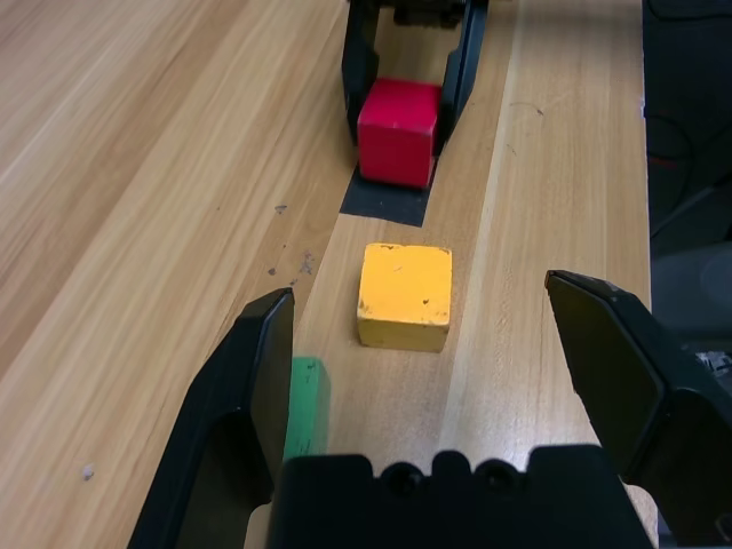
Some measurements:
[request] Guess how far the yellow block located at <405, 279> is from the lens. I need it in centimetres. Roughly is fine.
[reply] 20 cm
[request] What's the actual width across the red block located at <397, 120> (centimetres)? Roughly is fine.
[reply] 4 cm
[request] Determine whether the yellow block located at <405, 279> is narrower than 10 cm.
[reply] yes
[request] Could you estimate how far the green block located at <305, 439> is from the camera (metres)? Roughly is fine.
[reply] 0.17 m
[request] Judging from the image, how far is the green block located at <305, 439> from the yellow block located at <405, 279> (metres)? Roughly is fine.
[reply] 0.08 m
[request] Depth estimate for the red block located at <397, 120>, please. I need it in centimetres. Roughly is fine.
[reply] 23 cm
